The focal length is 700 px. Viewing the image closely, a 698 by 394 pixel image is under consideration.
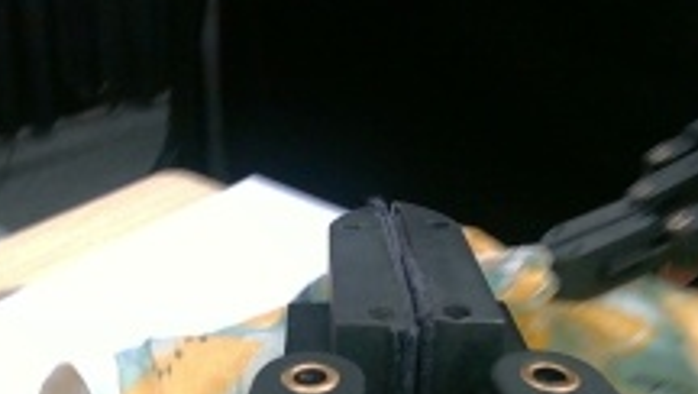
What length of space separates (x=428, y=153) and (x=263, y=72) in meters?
0.274

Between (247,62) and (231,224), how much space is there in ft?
1.689

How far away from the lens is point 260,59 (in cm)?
102.0

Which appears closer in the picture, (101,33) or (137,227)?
(137,227)

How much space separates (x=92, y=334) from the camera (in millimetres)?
432

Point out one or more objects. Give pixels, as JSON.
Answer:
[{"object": "lemon-print cloth", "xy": [172, 392]}]

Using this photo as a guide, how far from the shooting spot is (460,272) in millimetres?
89

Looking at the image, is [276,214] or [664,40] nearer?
[276,214]

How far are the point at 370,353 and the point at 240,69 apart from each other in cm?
99.7

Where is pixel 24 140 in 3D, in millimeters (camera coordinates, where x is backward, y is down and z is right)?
(-2358, -193, -1110)

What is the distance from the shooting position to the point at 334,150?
100.8 centimetres

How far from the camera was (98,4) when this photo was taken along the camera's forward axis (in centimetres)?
251.4

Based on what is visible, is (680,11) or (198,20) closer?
(680,11)

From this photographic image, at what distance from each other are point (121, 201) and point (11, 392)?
0.856ft

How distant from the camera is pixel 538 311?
0.814ft

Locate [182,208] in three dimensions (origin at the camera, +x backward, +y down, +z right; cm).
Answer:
(-58.4, 1.0, -14.0)

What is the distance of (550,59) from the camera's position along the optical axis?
2.726 ft

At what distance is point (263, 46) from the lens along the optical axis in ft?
3.317
